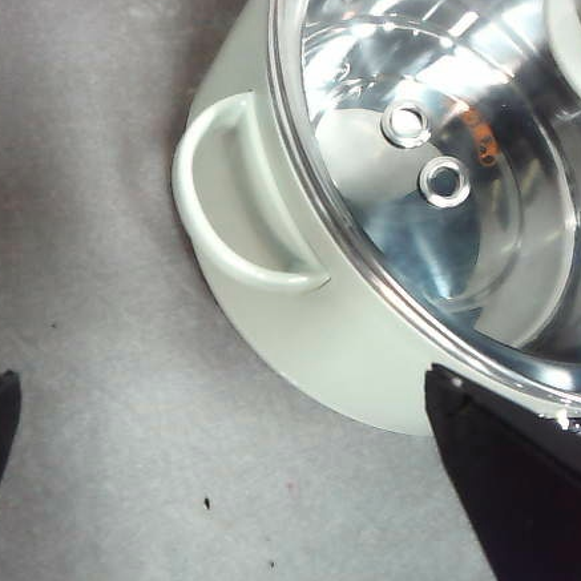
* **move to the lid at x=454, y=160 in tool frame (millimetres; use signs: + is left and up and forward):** (-136, 4, 244)
